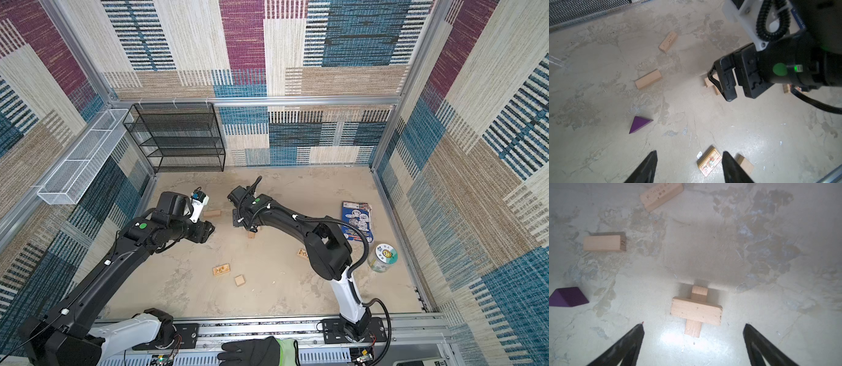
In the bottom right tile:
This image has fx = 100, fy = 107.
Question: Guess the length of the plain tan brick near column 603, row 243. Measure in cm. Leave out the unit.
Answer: 7.8

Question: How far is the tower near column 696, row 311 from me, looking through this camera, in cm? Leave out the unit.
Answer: 15.0

